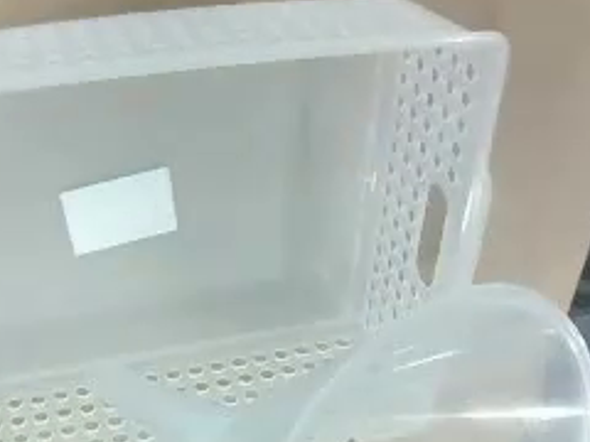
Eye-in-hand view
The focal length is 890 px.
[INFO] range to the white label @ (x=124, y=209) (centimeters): 40.6
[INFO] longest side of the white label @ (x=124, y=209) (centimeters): 5.1
